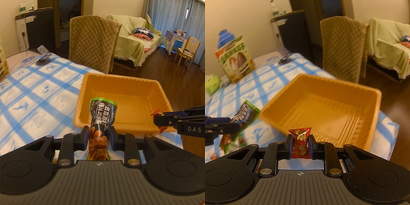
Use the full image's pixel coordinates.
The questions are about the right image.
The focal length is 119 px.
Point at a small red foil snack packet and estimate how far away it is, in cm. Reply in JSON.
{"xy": [300, 144], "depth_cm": 12.6}
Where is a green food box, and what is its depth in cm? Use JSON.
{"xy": [236, 60], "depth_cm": 58.0}
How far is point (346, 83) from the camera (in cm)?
31.1
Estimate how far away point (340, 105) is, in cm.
34.5
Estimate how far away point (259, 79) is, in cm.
58.8
